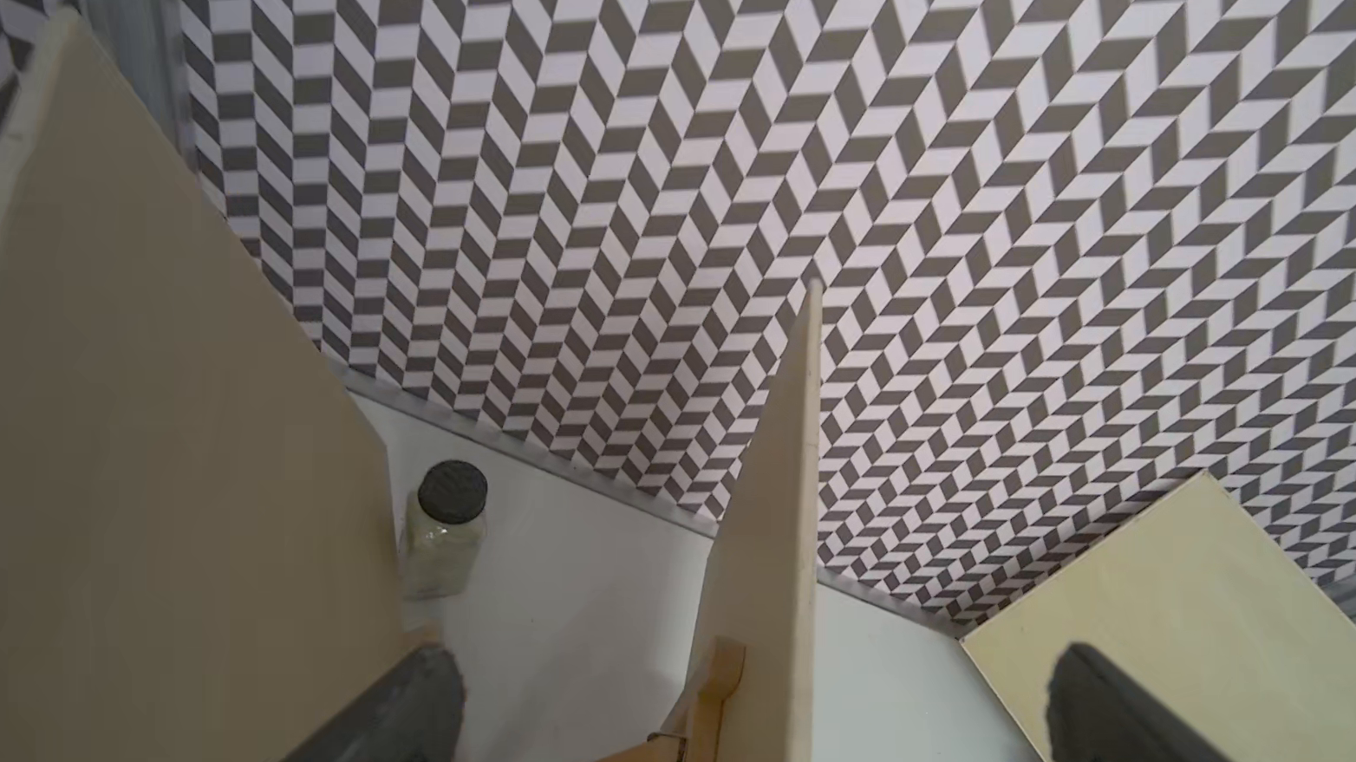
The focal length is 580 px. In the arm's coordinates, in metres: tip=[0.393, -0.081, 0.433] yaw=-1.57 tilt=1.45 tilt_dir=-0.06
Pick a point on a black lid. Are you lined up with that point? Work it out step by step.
Black lid: at (457, 486)
Where the gripper would land if it went straight down: below the picture
Error right in the picture ≈ -0.057 m
Error up in the picture ≈ 0.266 m
Picture right, in the arm's axes = (cos(yaw), sin(yaw)) = (cos(-1.57), sin(-1.57)) = (0.001, -1.000)
Picture up, in the arm's axes = (-sin(yaw), cos(yaw)) = (1.000, 0.001)
Move = error right · picture right + error up · picture up = -0.057 · (0.001, -1.000) + 0.266 · (1.000, 0.001) = (0.266, 0.057) m
Goal = tip + move = (0.393, -0.081) + (0.266, 0.057) = (0.659, -0.024) m
Distance to move = √(0.266² + 0.057²) = 0.272 m
Lined up (within 0.02 m)? 0.272 ≥ 0.02, so no
